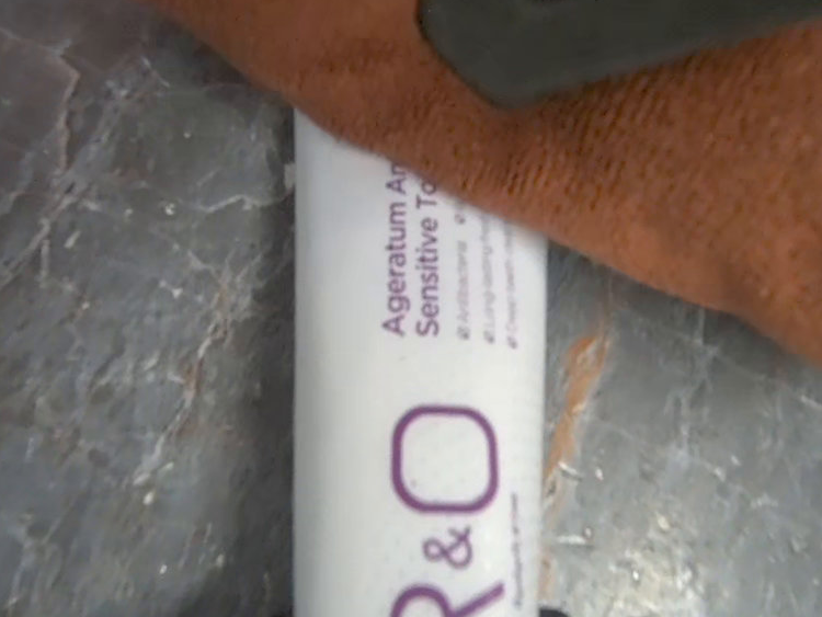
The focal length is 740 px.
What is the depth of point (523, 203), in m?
0.091
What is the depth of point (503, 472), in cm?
8.3
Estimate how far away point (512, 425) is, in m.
0.086
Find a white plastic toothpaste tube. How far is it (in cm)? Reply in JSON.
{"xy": [420, 286], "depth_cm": 8.9}
